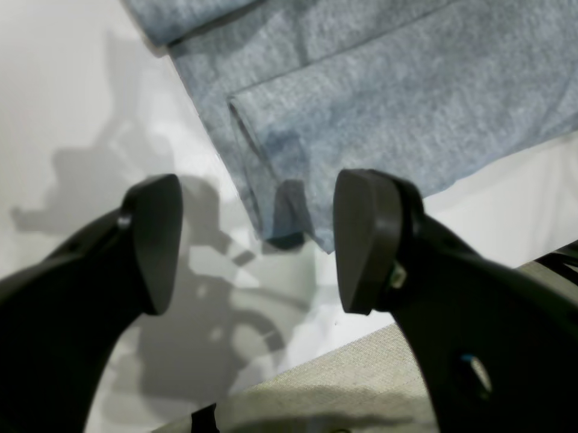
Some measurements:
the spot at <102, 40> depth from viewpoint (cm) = 16.3
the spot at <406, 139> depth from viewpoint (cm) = 19.7
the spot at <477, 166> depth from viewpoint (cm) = 20.7
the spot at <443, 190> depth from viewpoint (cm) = 20.9
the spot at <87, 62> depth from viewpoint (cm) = 16.5
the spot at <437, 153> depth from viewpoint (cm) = 20.1
